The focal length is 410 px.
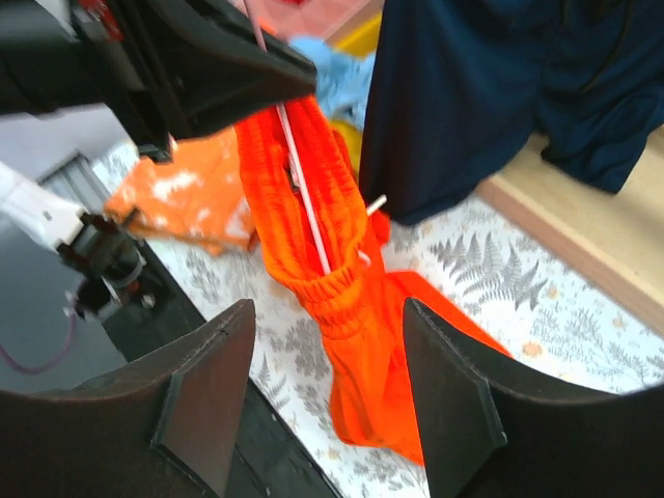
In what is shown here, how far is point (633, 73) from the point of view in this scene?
503 millimetres

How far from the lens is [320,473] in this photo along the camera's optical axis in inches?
18.80

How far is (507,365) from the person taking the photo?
0.274 feet

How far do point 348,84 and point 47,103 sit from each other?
553mm

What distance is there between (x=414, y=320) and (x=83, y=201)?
2.573ft

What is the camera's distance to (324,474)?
1.561ft

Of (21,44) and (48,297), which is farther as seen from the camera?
(48,297)

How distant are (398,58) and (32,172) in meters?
0.732

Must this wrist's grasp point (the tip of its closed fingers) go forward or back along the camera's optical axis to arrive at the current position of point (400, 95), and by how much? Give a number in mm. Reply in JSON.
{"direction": "forward", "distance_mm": 251}

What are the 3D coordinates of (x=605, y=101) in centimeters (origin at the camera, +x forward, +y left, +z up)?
(54.0, -36.6, 20.4)

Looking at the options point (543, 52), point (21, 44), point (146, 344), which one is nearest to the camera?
point (21, 44)

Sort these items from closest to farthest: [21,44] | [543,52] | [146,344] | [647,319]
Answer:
[21,44]
[543,52]
[647,319]
[146,344]

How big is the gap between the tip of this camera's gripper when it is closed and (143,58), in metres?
0.123

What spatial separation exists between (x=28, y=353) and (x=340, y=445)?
502mm

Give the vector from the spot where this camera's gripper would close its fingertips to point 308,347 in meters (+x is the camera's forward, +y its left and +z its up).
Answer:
(0.396, 0.030, -0.106)

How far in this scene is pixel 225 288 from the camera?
605 millimetres

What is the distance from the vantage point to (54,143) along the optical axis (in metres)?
0.750

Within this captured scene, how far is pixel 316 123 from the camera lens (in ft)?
0.953

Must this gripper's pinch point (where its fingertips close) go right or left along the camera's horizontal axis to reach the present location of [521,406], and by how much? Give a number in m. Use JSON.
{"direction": "right", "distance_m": 0.027}

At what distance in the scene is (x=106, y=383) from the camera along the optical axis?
0.071m

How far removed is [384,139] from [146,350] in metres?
0.442

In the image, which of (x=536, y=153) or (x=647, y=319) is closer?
(x=647, y=319)

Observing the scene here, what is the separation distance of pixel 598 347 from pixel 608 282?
0.257ft

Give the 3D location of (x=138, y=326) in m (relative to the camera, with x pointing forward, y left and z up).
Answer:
(0.605, 0.290, -0.109)

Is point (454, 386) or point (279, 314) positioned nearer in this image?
point (454, 386)

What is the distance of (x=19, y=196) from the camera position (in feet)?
1.503

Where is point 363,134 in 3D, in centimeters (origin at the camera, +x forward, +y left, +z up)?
(46.4, -3.6, 13.6)
